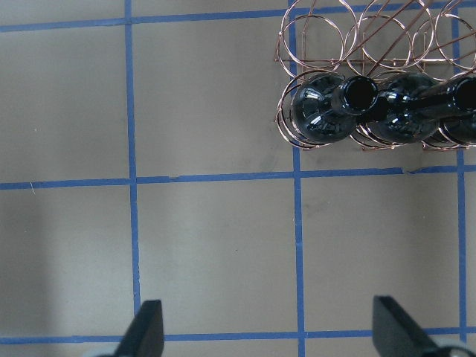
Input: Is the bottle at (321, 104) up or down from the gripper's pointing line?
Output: up
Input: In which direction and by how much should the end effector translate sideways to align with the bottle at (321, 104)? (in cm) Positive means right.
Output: 6.6
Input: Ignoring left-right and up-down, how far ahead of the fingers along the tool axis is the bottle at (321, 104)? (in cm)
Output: 18.2
